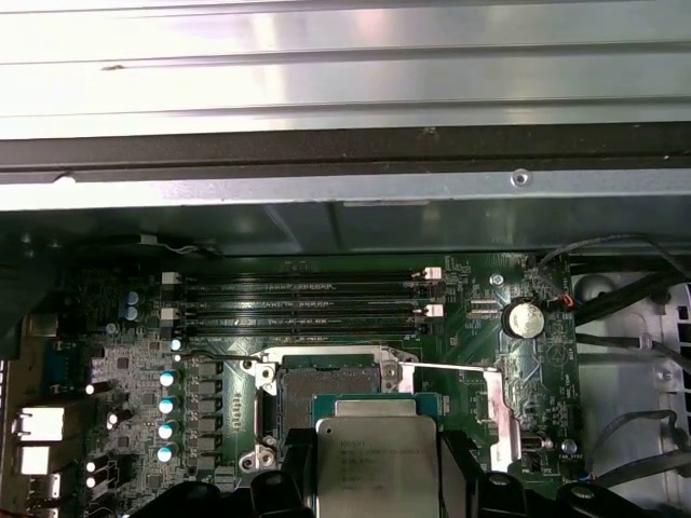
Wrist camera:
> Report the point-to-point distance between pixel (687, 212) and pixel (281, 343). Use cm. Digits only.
20.4
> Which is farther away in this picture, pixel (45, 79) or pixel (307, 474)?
pixel (45, 79)
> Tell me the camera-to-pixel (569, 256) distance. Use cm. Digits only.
26.6
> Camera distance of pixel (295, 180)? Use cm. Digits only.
10.7
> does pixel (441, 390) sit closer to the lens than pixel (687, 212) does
No
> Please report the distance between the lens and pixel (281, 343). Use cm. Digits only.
24.9
